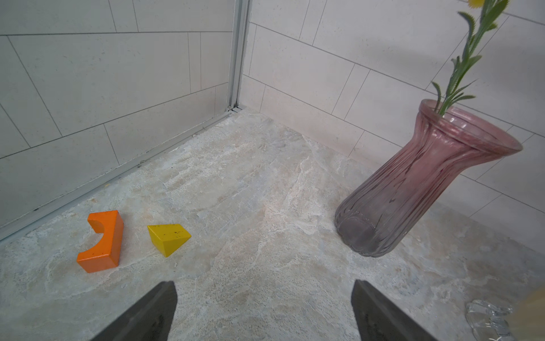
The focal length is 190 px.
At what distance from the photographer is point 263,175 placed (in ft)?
1.287

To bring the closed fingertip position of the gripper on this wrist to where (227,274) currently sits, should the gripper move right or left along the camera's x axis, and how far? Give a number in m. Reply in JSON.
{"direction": "left", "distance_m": 0.049}

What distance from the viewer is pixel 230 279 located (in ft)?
0.804

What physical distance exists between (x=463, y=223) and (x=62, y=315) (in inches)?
27.60

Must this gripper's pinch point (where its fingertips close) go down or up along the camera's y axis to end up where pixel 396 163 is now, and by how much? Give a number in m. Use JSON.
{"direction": "up", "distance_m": 0.067}

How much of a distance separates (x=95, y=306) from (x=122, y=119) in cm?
28.1

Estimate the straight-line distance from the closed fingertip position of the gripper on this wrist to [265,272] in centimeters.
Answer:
18.1

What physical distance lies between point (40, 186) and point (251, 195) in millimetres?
313

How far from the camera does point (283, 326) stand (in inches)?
8.80

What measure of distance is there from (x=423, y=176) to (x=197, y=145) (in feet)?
1.261

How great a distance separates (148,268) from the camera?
0.760ft

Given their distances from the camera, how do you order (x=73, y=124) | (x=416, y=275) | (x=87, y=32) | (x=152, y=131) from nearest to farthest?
(x=87, y=32)
(x=73, y=124)
(x=416, y=275)
(x=152, y=131)

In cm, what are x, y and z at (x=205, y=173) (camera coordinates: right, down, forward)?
(-11.4, -0.6, 36.1)

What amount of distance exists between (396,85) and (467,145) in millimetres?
299

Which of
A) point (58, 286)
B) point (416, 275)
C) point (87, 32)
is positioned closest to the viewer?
point (58, 286)

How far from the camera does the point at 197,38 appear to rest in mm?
406

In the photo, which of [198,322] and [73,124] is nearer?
[198,322]

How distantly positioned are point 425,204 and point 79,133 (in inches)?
19.95

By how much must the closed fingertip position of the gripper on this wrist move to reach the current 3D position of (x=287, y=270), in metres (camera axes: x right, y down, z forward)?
(0.031, 0.073, 0.175)

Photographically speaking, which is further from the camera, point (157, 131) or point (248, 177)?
point (157, 131)

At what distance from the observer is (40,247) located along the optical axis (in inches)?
8.73

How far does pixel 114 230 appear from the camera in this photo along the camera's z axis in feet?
0.749

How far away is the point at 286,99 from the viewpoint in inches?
21.66

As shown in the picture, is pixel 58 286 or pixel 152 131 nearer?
pixel 58 286

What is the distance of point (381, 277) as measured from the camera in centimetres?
29.6

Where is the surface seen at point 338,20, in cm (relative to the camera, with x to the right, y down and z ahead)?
(15.8, -31.7, 41.4)

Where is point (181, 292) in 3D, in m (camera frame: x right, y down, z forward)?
(-0.098, 0.126, 0.223)
